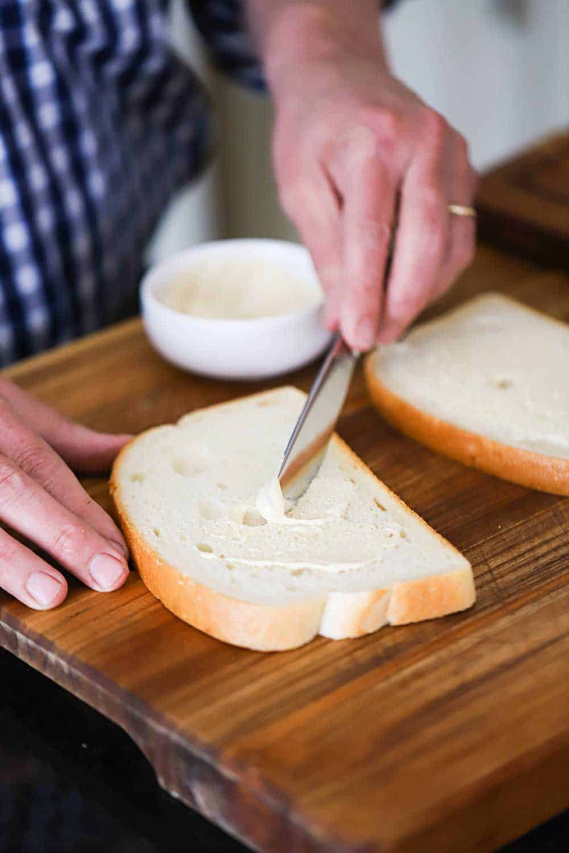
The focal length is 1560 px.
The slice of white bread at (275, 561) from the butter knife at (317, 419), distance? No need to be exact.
roughly 74mm
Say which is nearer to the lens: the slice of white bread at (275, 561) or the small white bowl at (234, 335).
the slice of white bread
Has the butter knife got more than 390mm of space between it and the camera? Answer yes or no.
yes
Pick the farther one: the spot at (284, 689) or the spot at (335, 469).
the spot at (335, 469)
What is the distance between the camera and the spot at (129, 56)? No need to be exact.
roughly 717mm
